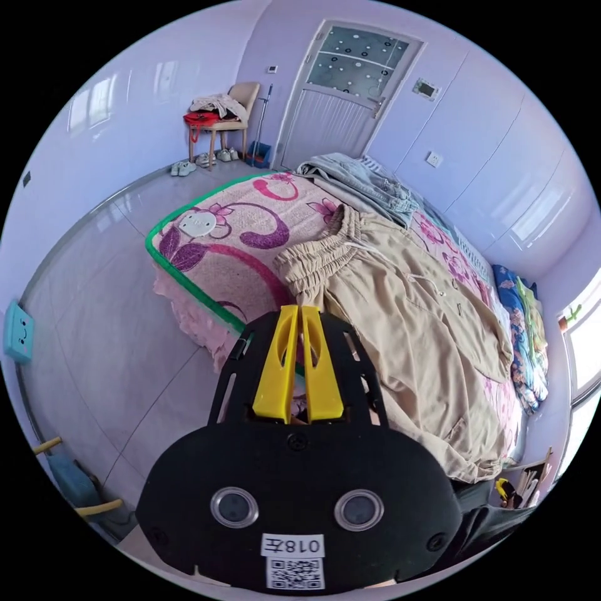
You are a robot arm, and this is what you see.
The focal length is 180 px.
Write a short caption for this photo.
Gripper facing beige pants on a bed
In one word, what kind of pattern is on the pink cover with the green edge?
Floral
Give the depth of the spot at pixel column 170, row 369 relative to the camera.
About 72 centimetres.
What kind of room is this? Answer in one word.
Bedroom
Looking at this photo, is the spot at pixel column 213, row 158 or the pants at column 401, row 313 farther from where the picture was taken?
The spot at pixel column 213, row 158.
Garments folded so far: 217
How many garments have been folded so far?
So far, 217 garments have been folded.
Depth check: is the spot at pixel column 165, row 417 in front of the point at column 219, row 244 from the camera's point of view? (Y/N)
N.
